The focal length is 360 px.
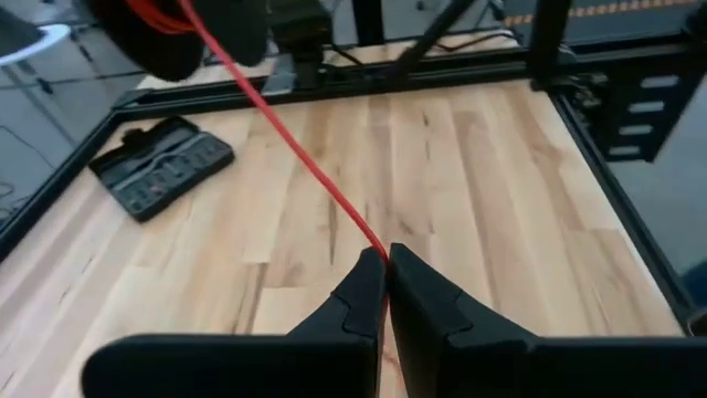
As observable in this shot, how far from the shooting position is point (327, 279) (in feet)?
1.192

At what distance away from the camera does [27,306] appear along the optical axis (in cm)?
39.4

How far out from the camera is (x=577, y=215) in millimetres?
371

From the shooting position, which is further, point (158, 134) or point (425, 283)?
point (158, 134)

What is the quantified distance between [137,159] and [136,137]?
0.049 meters

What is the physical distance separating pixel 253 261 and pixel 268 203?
8.5 cm

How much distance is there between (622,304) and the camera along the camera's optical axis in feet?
0.990

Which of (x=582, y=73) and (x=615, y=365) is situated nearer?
(x=615, y=365)

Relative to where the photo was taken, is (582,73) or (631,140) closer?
(582,73)

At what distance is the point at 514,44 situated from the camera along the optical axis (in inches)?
24.42

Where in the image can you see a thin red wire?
[299, 149]

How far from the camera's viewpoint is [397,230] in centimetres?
39.2

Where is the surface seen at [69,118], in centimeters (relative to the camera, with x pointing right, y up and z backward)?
(-190.0, 55.2, -234.0)

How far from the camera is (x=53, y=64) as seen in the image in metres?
2.996

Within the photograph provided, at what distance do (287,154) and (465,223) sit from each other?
26.8cm

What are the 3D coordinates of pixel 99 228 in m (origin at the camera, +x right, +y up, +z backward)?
(-0.336, -0.034, -0.465)

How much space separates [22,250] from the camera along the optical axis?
0.458 m

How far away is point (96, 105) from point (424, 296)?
303.6cm
